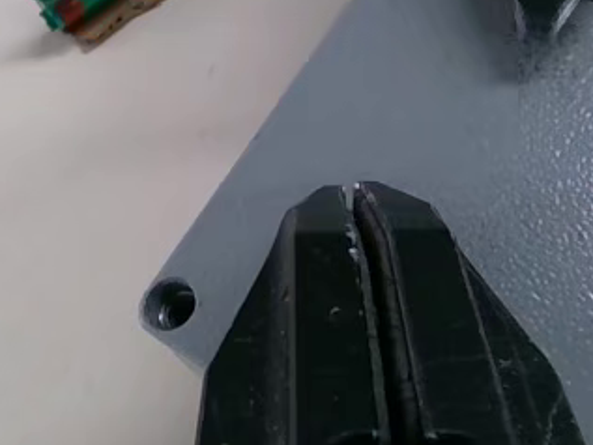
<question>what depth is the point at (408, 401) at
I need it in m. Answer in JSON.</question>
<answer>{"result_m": 0.063}</answer>
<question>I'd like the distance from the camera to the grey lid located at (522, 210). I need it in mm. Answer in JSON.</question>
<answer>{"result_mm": 105}</answer>
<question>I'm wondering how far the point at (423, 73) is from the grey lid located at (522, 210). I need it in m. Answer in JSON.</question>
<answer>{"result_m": 0.028}</answer>
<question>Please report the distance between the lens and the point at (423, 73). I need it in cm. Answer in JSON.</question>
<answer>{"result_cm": 11.7}</answer>
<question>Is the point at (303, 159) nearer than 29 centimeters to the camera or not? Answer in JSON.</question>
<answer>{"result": true}</answer>
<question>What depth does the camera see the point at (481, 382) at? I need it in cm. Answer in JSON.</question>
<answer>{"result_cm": 6.4}</answer>
